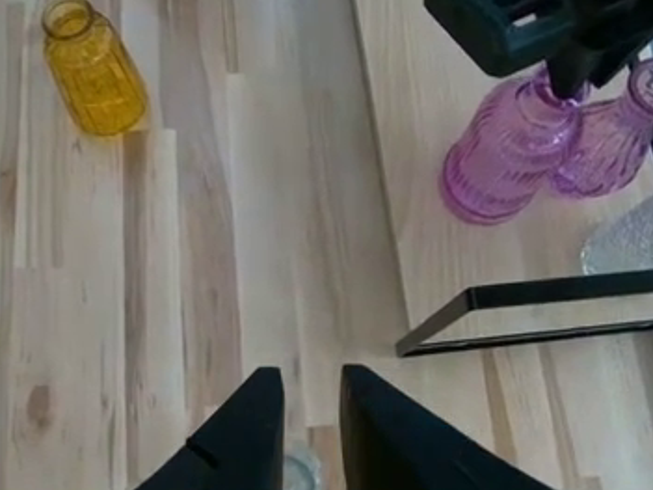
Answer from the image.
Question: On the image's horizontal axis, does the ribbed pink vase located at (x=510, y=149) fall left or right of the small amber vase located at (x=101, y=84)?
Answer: right

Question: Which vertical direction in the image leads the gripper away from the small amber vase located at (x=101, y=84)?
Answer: down

